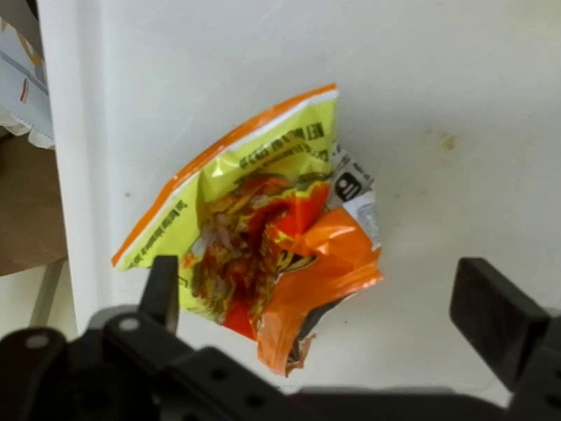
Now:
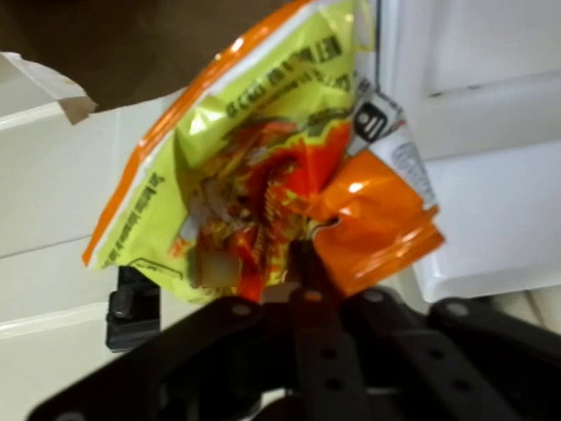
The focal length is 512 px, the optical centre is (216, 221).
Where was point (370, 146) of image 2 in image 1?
moved
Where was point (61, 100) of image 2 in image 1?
out of view
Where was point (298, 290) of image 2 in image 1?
on the gripper
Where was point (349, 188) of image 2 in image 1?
moved
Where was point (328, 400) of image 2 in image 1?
on the gripper
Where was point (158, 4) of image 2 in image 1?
out of view
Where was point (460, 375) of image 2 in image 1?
on the gripper
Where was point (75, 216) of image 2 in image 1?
out of view
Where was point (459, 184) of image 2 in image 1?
out of view
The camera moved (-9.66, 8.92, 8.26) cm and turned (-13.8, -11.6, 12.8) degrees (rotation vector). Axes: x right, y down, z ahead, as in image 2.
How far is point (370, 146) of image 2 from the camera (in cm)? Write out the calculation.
In image 1: it moved, so can't triangulate
Depth ≈ 14.0 cm
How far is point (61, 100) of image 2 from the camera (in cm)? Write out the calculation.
In image 1: out of view, so can't triangulate
Depth ≈ 38.0 cm
